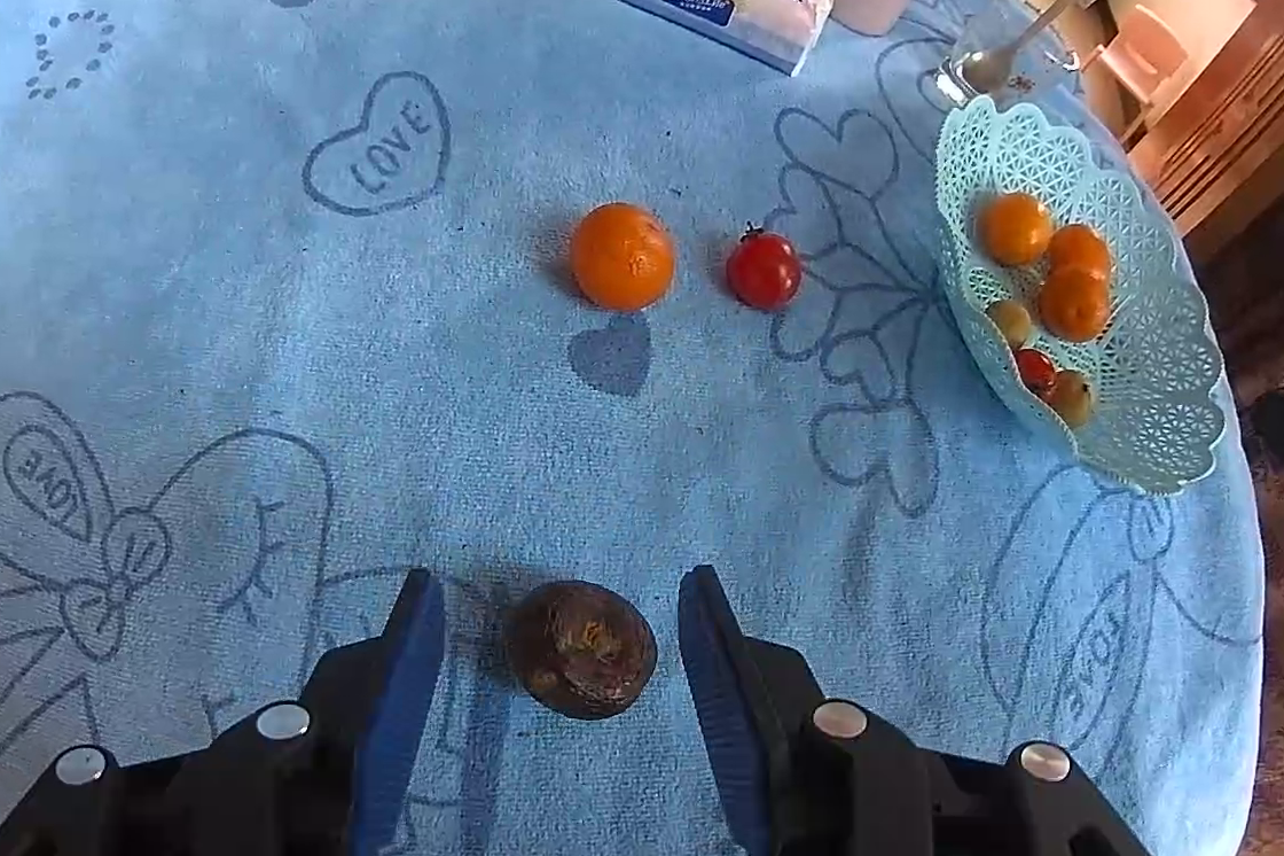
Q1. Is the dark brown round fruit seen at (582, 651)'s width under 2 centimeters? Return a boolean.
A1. false

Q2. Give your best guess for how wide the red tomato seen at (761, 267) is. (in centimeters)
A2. roughly 3.0 centimeters

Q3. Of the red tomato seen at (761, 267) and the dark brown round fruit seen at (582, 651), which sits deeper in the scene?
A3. the red tomato

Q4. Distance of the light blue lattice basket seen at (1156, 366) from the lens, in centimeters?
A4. roughly 28.6 centimeters

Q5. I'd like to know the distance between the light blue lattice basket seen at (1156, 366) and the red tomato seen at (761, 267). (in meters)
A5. roughly 0.254 meters

